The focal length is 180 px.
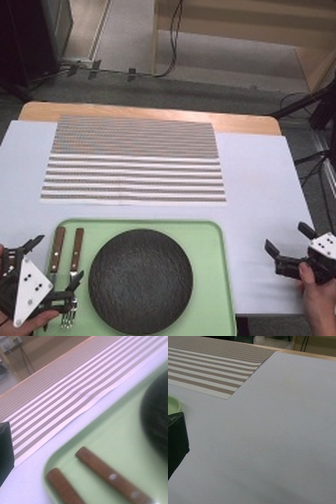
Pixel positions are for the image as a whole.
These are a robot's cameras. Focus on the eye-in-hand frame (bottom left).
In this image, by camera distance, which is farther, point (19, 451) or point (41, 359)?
point (41, 359)

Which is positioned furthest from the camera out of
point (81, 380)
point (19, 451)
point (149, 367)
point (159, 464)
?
point (81, 380)

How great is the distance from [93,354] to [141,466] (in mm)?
343

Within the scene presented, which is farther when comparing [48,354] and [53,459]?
[48,354]

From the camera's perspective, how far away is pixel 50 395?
14.59 inches

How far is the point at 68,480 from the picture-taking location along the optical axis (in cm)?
19.7

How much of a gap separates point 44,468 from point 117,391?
0.17m

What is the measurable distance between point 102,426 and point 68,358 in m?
0.32

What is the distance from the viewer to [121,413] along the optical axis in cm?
24.3

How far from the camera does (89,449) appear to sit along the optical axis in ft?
0.71

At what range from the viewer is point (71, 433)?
0.847 feet

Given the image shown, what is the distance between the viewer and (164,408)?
20.3 centimetres

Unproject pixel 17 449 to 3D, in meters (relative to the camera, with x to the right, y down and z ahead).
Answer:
(-0.102, 0.045, 0.275)

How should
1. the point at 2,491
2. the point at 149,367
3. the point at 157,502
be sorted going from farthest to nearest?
the point at 149,367
the point at 2,491
the point at 157,502

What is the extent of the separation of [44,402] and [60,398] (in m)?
0.04

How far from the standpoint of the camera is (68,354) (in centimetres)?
52.2

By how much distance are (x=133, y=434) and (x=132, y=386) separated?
106 millimetres

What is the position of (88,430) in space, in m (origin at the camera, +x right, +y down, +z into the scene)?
(0.006, 0.014, 0.236)

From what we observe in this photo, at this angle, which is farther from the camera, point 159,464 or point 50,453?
point 50,453

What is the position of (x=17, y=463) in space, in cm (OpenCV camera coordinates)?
(-9.4, 6.1, 25.3)

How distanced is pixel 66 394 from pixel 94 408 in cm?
8.9

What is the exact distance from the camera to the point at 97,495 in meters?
0.17

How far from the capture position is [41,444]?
0.864 feet
